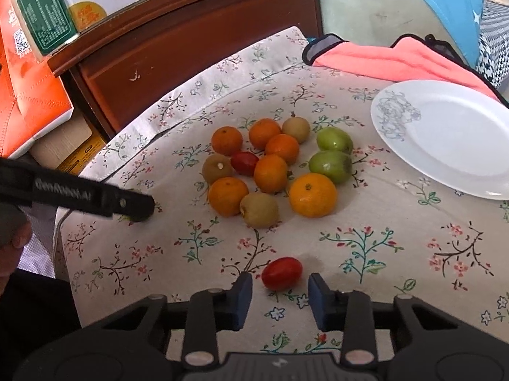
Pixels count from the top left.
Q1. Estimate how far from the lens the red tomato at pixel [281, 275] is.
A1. about 16.9cm

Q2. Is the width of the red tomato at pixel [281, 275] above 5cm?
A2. no

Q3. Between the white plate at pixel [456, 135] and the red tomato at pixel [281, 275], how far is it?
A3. about 22.9cm

